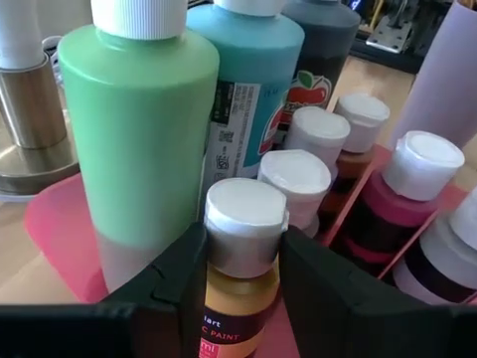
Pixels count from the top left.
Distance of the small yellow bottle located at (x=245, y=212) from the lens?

9.4cm.

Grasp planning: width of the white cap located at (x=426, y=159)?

2.6cm.

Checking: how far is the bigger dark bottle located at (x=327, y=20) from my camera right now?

14.4cm.

